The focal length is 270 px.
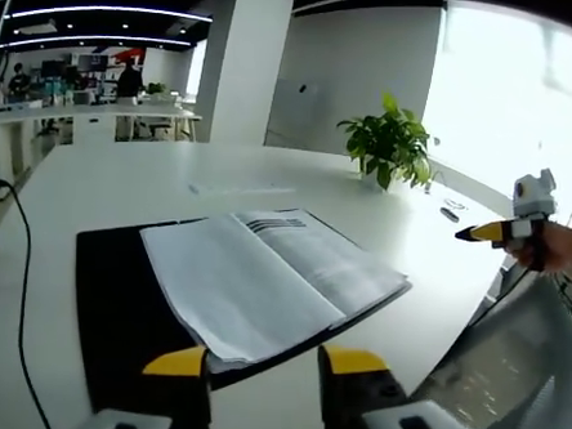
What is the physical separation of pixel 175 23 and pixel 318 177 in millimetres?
6439

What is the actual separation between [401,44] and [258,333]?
10.467 ft

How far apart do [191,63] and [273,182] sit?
667.9cm

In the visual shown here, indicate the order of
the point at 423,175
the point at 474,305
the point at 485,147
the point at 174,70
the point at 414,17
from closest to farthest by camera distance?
the point at 474,305 → the point at 423,175 → the point at 485,147 → the point at 414,17 → the point at 174,70

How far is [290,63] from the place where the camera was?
3715 millimetres

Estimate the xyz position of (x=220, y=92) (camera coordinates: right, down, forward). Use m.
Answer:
(-0.683, -1.335, 2.675)

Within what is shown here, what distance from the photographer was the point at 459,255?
0.626 meters

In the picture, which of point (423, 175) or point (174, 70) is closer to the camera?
point (423, 175)

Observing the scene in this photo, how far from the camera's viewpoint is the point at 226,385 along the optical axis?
0.689ft

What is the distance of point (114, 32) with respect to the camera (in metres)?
4.439

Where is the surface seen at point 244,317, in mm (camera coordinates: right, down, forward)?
(-47, 119, 295)

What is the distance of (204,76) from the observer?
285.7cm

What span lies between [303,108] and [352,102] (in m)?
0.701

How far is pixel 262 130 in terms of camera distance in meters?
3.230

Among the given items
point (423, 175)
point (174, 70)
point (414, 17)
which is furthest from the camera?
point (174, 70)

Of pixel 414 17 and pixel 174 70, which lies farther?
pixel 174 70

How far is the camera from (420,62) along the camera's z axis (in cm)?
225.1

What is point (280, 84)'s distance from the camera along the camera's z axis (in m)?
3.637

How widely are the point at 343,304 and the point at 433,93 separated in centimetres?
272.6

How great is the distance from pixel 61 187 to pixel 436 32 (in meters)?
3.182

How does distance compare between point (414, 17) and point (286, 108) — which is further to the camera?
point (286, 108)

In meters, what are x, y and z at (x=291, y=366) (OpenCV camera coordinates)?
(0.008, 0.156, 0.249)

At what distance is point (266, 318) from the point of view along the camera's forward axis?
0.300 metres
